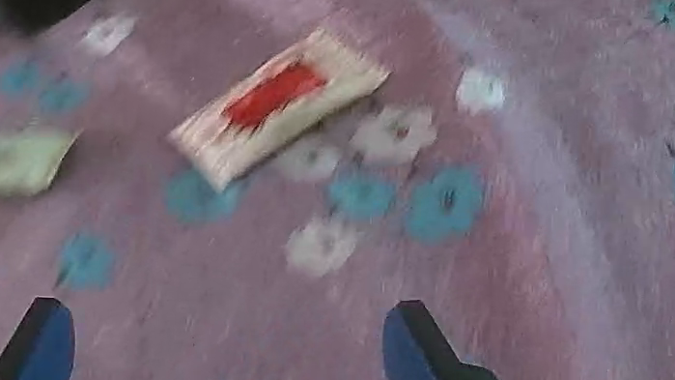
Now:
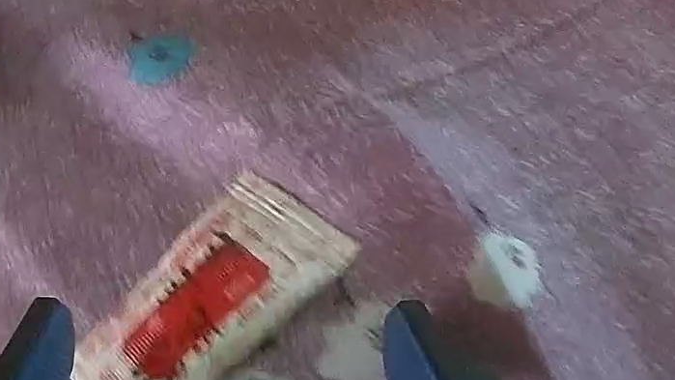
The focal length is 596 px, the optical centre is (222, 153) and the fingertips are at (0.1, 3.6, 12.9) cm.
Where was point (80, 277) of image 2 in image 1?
[194, 82]
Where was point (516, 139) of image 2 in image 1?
[503, 30]
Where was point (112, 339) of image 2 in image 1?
[214, 110]
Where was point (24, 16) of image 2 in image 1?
out of view
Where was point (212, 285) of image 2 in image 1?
[287, 85]
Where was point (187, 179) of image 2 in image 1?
[278, 28]
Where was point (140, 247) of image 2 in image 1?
[240, 65]
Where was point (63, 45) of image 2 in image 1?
out of view
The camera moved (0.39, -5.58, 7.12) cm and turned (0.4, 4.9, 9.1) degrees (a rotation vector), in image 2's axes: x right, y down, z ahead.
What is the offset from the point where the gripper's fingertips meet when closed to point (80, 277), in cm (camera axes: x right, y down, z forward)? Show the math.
Same point in image 1: (194, 82)
Lens distortion: small
Corrected for the turn = (194, 82) rotated by (-0.4, -4.9, -9.1) degrees = (132, 95)
Shift in y = 95 − 277 = -182 px
Pixels from centre = 95 − 153 = -58 px
Depth = (focal length × move down − pixels from centre × move ahead) / shift = (596 × (-5.58) − (-58) × 7.12) / (-182) = (-3325.68 − (-412.96)) / (-182) = -2912.72 / (-182) = 16.0 cm
Right of the camera ≈ -4.0 cm
Down from the camera ≈ 3.4 cm
From the fingertips = (right, down, depth) − fingertips = (-4.0, 3.4, 16.0) − (0.1, 3.6, 12.9) = (-4.1, -0.2, 3.1) cm
Between the fingers? no
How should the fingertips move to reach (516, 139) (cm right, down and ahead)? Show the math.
Same point in image 1: (503, 30)
Lens distortion: too large to triangulate
Depth by eye ≈ 13.9 cm
Right of the camera ≈ 7.5 cm
Down from the camera ≈ -0.3 cm
From the fingertips = (right, down, depth) − fingertips = (7.5, -0.3, 13.9) − (0.1, 3.6, 12.9) = (7.4, -3.9, 1.0) cm
Between the fingers? no
